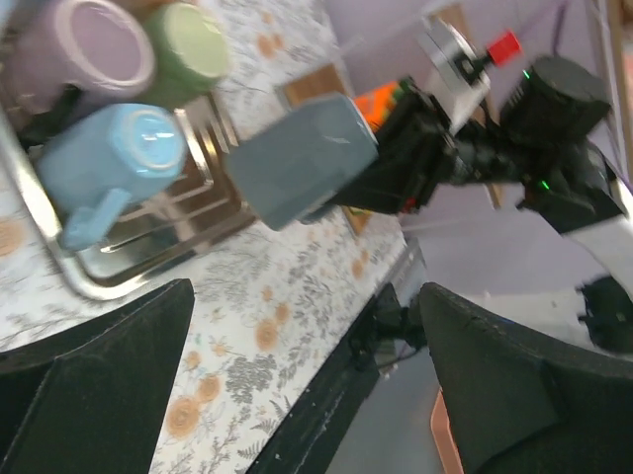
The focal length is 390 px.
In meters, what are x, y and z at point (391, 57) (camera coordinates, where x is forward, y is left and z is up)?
(0.738, -0.158, 0.350)

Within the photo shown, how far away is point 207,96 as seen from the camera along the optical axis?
1.593ft

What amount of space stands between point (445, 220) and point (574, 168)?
55.6 centimetres

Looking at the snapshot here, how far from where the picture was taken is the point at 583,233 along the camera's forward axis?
38.3 centimetres

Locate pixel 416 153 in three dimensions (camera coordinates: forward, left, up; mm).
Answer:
(325, -91, 73)

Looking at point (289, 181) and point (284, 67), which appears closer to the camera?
point (289, 181)

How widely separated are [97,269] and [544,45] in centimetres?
71.9

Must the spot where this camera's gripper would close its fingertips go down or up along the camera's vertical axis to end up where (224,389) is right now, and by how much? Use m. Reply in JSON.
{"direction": "down", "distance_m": 0.154}

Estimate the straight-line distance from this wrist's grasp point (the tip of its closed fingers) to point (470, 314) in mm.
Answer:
64

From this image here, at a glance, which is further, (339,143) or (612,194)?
(612,194)

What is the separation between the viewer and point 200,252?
442 mm

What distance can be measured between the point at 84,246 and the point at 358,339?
0.48 meters

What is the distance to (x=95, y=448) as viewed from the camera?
83mm

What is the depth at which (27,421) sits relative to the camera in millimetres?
63

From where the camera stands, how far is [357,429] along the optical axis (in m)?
0.65

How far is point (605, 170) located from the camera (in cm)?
36.7

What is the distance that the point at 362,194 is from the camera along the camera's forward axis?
36.3 centimetres

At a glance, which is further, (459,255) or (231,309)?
(459,255)

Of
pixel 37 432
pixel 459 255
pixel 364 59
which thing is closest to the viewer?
pixel 37 432

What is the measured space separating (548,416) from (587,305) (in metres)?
0.55

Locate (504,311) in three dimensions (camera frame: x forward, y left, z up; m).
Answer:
(0.571, -0.291, -0.105)

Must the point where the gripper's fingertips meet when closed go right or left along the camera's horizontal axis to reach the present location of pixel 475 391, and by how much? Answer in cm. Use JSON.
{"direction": "right", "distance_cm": 4.4}

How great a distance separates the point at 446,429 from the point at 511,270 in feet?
1.27

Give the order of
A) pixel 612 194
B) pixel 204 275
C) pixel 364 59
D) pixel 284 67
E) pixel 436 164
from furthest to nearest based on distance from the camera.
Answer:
pixel 364 59 → pixel 284 67 → pixel 204 275 → pixel 612 194 → pixel 436 164

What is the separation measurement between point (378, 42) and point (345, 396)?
2.123ft

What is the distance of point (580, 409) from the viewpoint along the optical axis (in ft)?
0.20

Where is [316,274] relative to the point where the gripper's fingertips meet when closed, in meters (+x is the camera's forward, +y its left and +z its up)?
(0.469, -0.013, -0.035)
